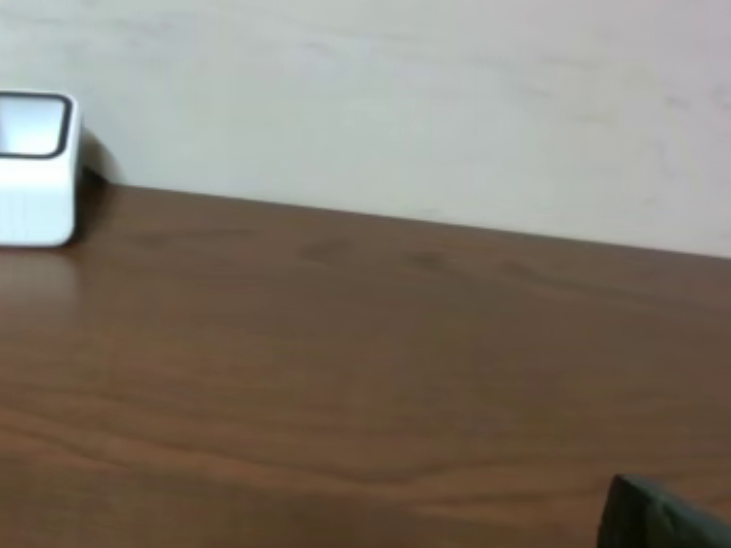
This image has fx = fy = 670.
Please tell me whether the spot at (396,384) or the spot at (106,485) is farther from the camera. Farther: the spot at (396,384)
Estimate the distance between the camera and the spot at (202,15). The spot at (202,15) sits about 518 mm away.
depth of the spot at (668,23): Looks like 536 mm.
